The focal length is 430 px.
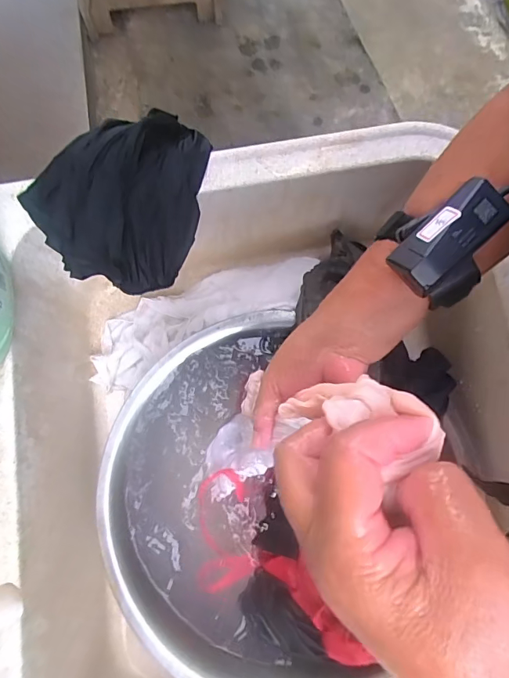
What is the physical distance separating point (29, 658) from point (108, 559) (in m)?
0.11

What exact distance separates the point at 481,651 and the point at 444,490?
0.150 feet

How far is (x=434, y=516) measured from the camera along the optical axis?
5.75 inches

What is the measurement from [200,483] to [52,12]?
1310mm

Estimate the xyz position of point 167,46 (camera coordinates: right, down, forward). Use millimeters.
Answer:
(-246, -831, 1234)

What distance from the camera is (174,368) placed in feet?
1.70

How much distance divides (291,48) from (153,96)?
42.7cm

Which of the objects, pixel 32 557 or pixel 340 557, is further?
pixel 32 557

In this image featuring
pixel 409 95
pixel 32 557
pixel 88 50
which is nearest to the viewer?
pixel 32 557

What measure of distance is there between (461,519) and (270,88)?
137.4 centimetres

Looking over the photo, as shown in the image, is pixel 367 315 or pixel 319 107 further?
pixel 319 107

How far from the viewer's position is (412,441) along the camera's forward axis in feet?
0.54

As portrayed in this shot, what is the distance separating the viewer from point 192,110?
1289 millimetres

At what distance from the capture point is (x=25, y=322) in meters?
0.45

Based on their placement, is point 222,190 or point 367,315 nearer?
point 367,315

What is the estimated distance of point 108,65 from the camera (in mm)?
1235

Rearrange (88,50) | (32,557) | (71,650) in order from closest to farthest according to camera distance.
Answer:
(32,557)
(71,650)
(88,50)

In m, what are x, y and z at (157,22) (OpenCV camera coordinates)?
(-0.275, -0.901, 1.235)

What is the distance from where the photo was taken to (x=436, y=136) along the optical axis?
1.486ft

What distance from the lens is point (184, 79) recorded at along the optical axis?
1.25 m

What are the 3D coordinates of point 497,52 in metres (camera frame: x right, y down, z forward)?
(0.795, -0.936, 1.421)

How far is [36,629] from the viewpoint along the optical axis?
0.39m

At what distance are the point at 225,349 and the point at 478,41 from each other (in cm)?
155.7
